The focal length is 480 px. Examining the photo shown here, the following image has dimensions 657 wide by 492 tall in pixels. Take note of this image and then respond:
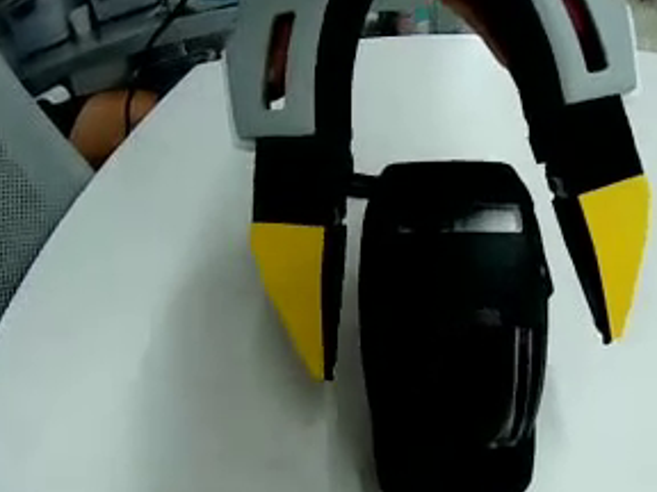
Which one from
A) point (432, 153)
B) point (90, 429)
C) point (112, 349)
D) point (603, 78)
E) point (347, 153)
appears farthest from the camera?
point (432, 153)

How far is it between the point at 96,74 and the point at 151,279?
117.5 cm

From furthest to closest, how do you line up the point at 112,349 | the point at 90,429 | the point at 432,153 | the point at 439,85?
the point at 439,85
the point at 432,153
the point at 112,349
the point at 90,429

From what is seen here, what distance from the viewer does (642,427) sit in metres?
0.13

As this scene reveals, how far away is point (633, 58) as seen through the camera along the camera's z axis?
0.10 meters

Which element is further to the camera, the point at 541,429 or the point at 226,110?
the point at 226,110

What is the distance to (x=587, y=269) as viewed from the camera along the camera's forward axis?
115 millimetres

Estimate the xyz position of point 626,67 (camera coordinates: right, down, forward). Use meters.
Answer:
(0.069, -0.048, 0.098)

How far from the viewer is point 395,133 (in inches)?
12.28

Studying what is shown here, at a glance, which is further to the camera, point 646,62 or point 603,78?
point 646,62

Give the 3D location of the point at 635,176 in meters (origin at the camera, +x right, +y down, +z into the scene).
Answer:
(0.075, -0.020, 0.103)

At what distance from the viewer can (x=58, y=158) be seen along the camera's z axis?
34.3 cm

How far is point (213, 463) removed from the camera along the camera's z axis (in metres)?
0.16

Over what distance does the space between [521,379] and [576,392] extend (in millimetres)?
78

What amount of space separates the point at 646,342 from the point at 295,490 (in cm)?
14.8

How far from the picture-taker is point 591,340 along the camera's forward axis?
0.17m

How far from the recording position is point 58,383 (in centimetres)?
20.3

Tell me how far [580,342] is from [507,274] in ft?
0.33

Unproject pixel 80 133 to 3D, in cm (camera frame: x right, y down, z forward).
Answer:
(-49.0, -23.0, 83.8)

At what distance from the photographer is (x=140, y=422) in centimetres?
17.8

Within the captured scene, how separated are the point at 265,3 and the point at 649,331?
0.604ft

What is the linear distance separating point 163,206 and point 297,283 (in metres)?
0.19

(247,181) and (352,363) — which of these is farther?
(247,181)
